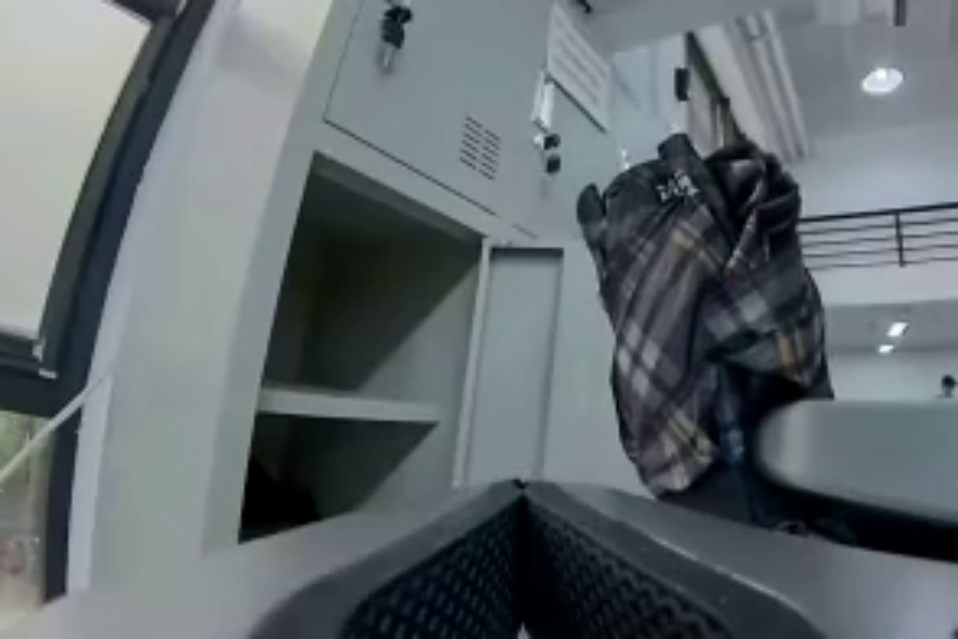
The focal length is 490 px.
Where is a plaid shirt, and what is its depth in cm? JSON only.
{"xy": [705, 311], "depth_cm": 16.0}
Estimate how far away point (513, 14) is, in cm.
68.5
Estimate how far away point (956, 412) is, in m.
0.10
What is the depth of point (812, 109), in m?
5.42
